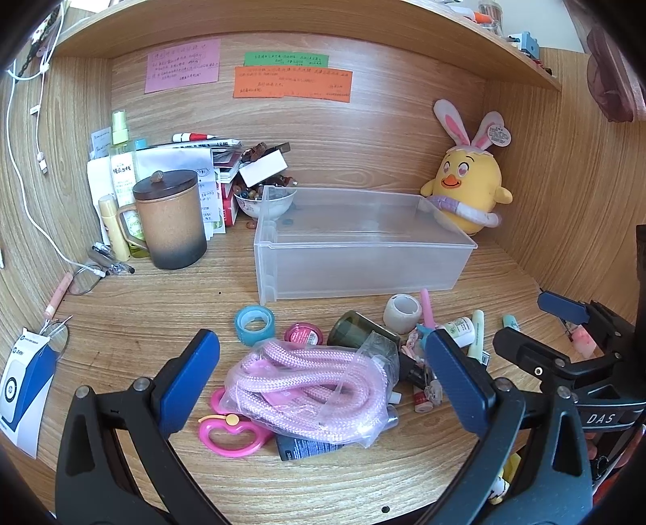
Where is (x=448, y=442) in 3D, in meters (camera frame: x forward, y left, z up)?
(0.143, -0.102, -0.147)

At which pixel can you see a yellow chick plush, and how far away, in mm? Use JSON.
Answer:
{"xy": [468, 186], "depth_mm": 375}

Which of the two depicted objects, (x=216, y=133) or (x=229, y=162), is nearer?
(x=229, y=162)

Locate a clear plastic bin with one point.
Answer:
(363, 242)

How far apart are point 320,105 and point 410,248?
0.316 meters

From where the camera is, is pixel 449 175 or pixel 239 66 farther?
pixel 449 175

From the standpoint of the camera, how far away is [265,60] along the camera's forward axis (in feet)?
1.033

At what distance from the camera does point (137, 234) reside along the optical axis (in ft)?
0.924

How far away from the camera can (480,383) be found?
6.3 cm

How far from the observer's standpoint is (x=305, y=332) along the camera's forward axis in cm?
22.2

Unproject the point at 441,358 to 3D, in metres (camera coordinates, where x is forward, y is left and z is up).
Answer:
(0.089, -0.049, -0.040)

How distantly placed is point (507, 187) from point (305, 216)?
415mm

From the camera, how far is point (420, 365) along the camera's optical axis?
181mm

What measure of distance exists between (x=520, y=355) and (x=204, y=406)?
22.4cm

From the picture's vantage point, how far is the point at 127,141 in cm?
21.6

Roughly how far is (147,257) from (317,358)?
301 millimetres

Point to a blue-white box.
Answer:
[24, 383]

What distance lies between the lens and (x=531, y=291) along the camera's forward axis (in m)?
0.312

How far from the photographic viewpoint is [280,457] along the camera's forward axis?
0.407 feet

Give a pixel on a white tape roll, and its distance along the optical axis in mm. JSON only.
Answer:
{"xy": [401, 313], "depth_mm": 234}

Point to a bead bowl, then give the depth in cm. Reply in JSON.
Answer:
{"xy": [263, 201], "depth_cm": 29.4}

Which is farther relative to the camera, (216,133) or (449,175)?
(449,175)

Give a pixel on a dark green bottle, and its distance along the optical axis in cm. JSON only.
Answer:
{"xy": [355, 330], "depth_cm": 19.5}
